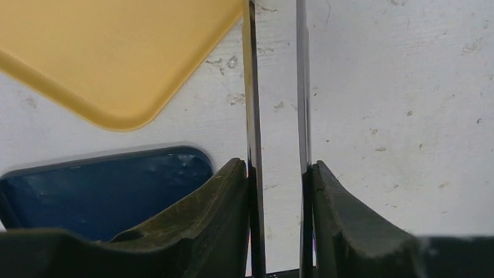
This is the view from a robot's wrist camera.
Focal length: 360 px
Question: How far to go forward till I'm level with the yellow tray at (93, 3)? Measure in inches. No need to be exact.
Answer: 5 in

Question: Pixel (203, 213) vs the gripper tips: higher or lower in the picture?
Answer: lower

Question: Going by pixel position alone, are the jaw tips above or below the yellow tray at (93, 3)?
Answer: below

